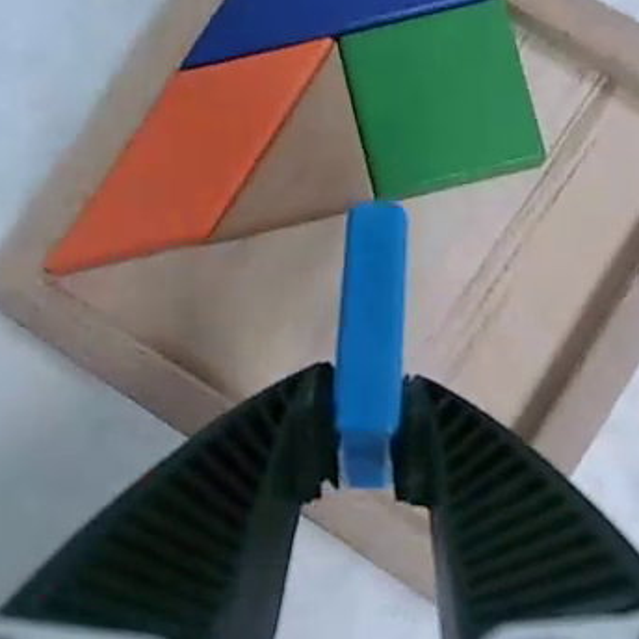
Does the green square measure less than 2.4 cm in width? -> no
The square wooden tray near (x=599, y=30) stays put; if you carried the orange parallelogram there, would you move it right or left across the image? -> right
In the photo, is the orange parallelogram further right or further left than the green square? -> left
